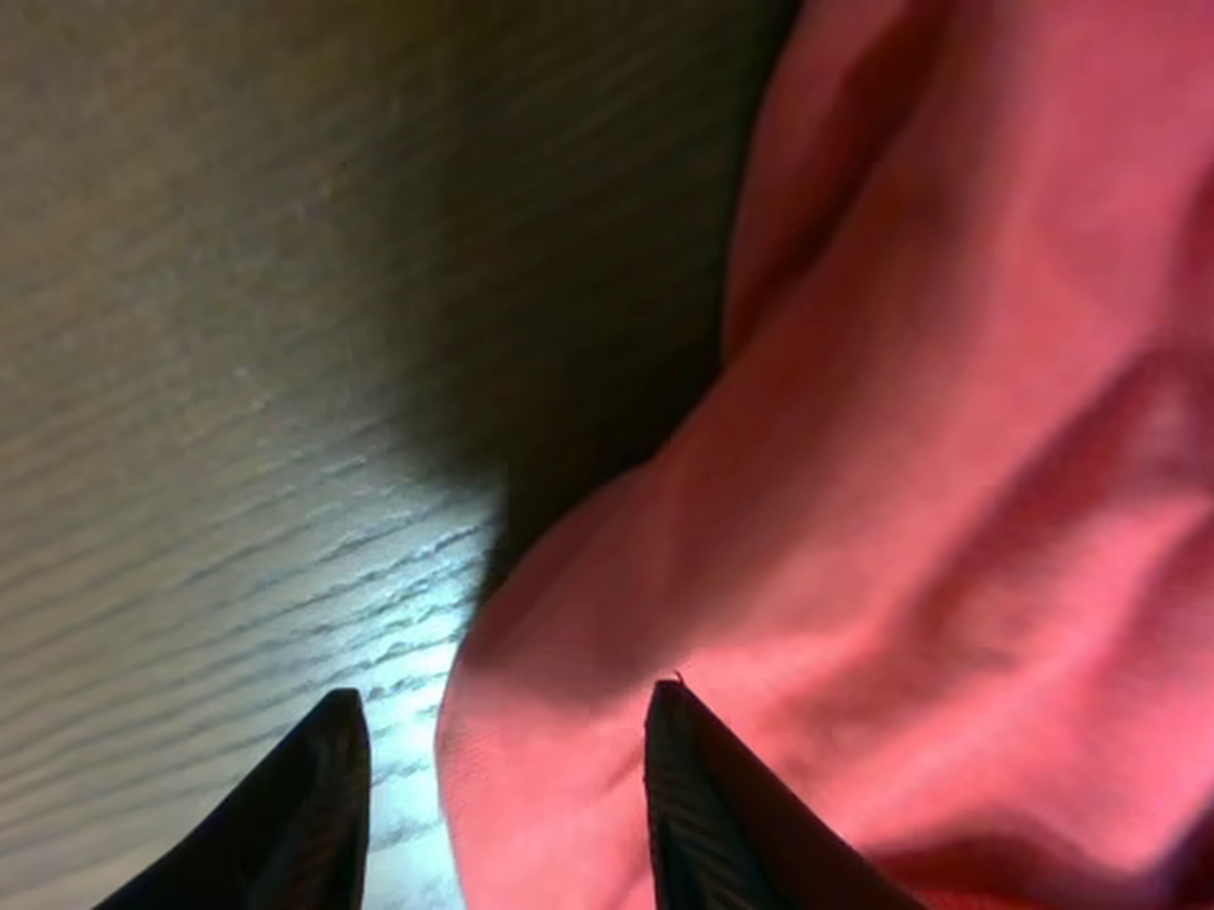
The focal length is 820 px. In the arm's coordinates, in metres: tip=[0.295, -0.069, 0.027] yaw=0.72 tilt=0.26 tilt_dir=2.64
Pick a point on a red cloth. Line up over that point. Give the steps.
Red cloth: pixel (931, 554)
Going straight down, the gripper lands at: (514, 674)
Gap right in the picture ~ 0.057 m
Gap up in the picture ~ 0.016 m
Picture right, in the arm's axes = (cos(yaw), sin(yaw)) = (cos(0.72), sin(0.72)) = (0.752, 0.659)
Picture up, in the arm's axes = (-sin(yaw), cos(yaw)) = (-0.659, 0.752)
Move = gap right * picture right + gap up * picture up = 0.057 * (0.752, 0.659) + 0.016 * (-0.659, 0.752) = (0.032, 0.050) m
Goal = tip + move = (0.295, -0.069) + (0.032, 0.050) = (0.327, -0.019) m
Distance to move = sqrt(0.032**2 + 0.050**2) = 0.059 m
Lined up before the move (within 0.02 m)? 0.059 >= 0.02, so no
